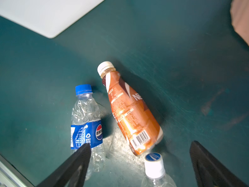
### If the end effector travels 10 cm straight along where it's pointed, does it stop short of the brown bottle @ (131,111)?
No

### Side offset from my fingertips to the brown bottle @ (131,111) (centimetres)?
0.7 cm to the left

